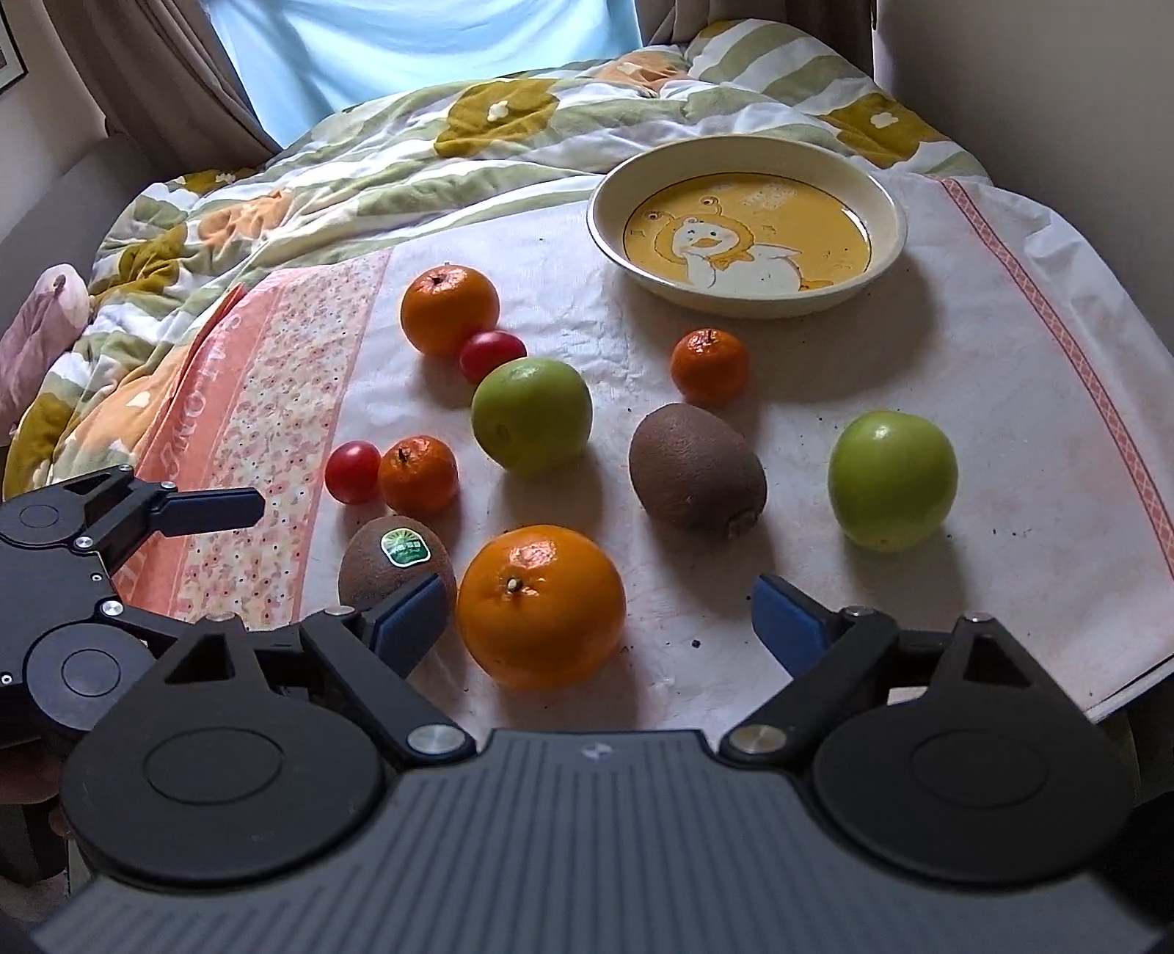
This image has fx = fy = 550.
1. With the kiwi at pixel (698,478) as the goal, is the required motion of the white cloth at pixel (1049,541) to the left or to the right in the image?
left
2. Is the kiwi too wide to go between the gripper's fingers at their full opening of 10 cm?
nope
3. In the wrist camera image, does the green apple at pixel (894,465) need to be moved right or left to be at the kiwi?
left
